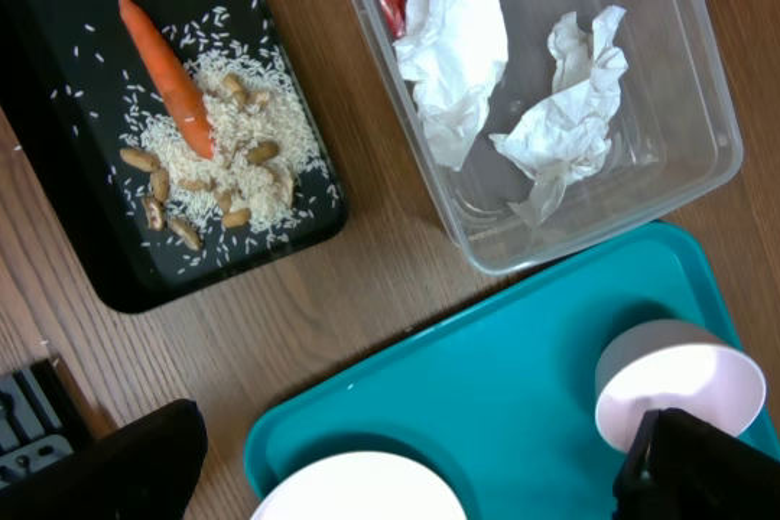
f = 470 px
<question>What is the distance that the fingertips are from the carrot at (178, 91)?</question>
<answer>roughly 0.321 m</answer>
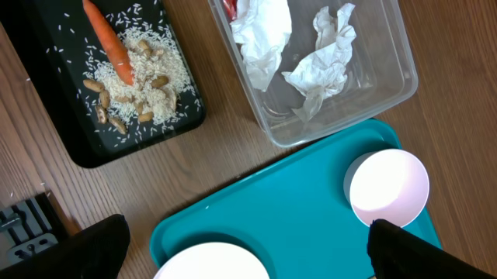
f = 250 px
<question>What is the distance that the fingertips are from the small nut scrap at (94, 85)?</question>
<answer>roughly 0.343 m</answer>
